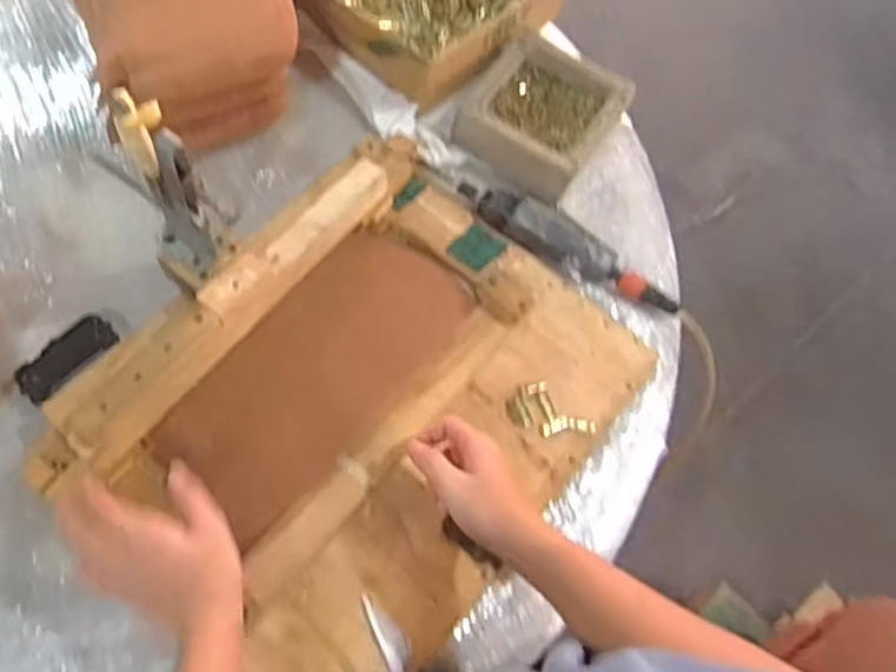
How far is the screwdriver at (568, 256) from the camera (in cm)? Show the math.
Edge pixels: (469, 180), (666, 315)
True span parallel to the image plane ~ 28.3 cm
Span in the image = sqrt((666 - 469)**2 + (315 - 180)**2) = 239 px
Focal length ~ 760 px
Distance = focal length * true span / span in the image = 760 * 28.3 / 239 = 90.0 cm
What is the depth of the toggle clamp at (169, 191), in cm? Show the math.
Edge pixels: (102, 93), (214, 275)
True span parallel to the image plane ~ 19.5 cm
Span in the image = sqrt((214 - 102)**2 + (275 - 93)**2) = 214 px
Distance = focal length * true span / span in the image = 760 * 19.5 / 214 = 69.3 cm
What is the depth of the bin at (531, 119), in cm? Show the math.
Edge pixels: (589, 60), (500, 178)
True span parallel to the image plane ~ 18.5 cm
Span in the image = sqrt((589 - 500)**2 + (178 - 60)**2) = 148 px
Distance = focal length * true span / span in the image = 760 * 18.5 / 148 = 95.0 cm
